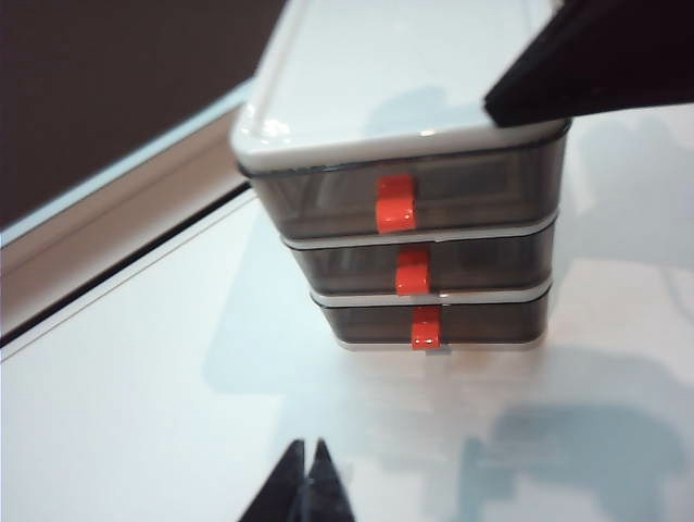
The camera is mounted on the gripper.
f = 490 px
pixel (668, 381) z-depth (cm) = 24.7
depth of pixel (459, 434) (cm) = 25.9
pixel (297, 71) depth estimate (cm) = 21.8
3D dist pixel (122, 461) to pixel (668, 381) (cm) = 31.0
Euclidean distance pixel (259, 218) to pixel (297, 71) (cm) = 20.8
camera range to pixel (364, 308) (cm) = 27.5
